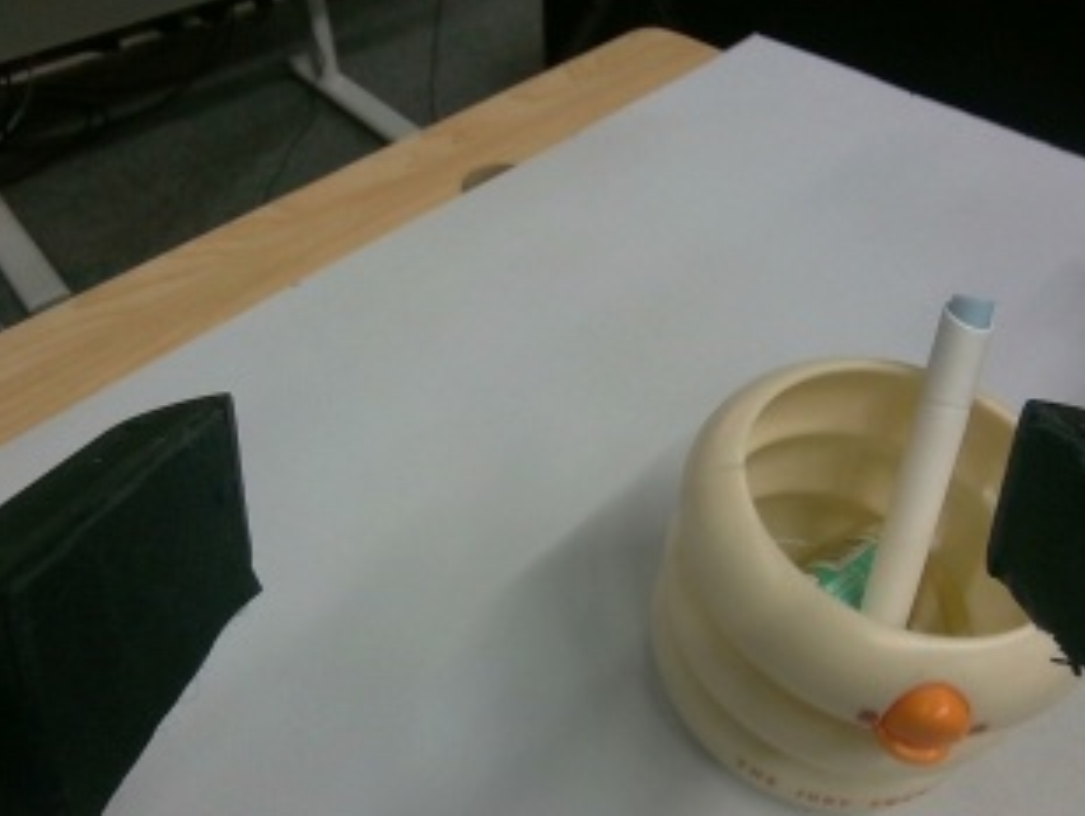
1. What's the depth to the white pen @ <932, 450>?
16.8 centimeters
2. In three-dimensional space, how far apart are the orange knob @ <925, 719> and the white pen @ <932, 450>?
5.6 centimeters
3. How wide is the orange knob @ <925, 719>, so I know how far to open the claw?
1.8 centimeters
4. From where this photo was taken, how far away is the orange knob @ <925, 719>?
15.3 centimeters
